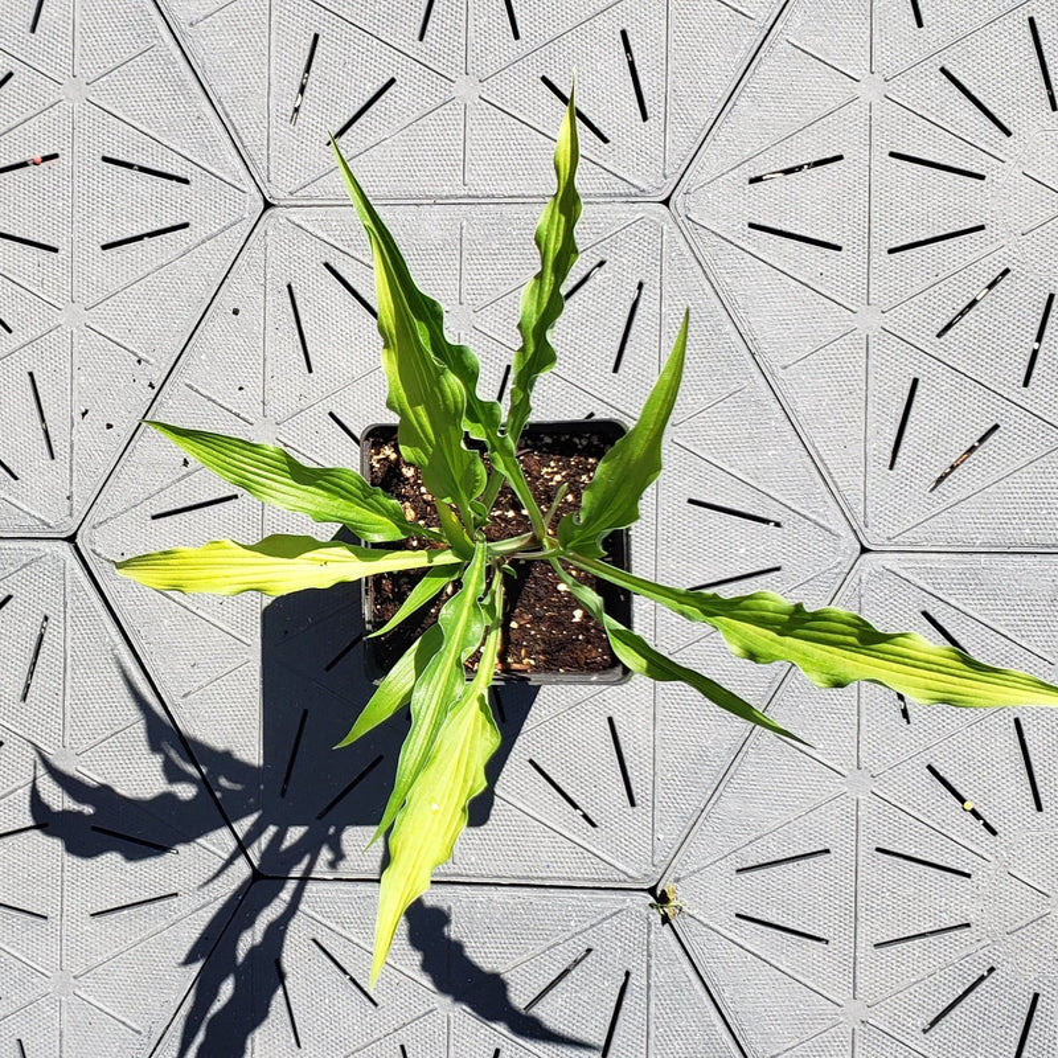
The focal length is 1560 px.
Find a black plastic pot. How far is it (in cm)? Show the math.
Location: (603, 589)
Edges: (360, 454), (630, 626)
Size in the image = √((630 − 360)² + (626 − 454)²) = 320 px
Real size ≈ 12.9 cm
Depth = focal length × real size ÷ size in the image = 1560 × 12.9 ÷ 320 = 62.9 cm
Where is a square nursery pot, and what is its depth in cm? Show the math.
Location: (534, 586)
Edges: (389, 425), (590, 681)
Size in the image = √((590 − 389)² + (681 − 425)²) = 325 px
Real size ≈ 13.3 cm
Depth = focal length × real size ÷ size in the image = 1560 × 13.3 ÷ 325 = 63.8 cm
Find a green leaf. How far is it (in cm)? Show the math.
Location: (431, 348)
Edges: (332, 142), (538, 527)
Size in the image = √((538 − 332)² + (527 − 142)²) = 437 px
Real size ≈ 14.4 cm
Depth = focal length × real size ÷ size in the image = 1560 × 14.4 ÷ 437 = 51.4 cm
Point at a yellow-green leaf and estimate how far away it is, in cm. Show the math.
Location: (438, 800)
Edges: (372, 983), (499, 623)
Size in the image = √((499 − 372)² + (983 − 623)²) = 382 px
Real size ≈ 12.2 cm
Depth = focal length × real size ÷ size in the image = 1560 × 12.2 ÷ 382 = 49.8 cm
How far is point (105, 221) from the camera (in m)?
0.675
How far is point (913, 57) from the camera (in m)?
0.659
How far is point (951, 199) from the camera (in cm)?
65.7
